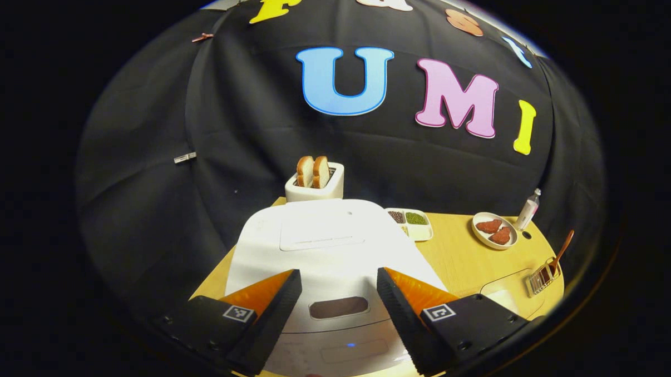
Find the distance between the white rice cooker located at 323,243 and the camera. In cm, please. 24.2 cm
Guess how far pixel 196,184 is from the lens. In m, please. 0.601 m
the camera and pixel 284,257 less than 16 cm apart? no
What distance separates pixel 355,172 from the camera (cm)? 61.9 cm
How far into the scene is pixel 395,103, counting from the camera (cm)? 47.9 cm
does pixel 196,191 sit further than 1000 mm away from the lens no
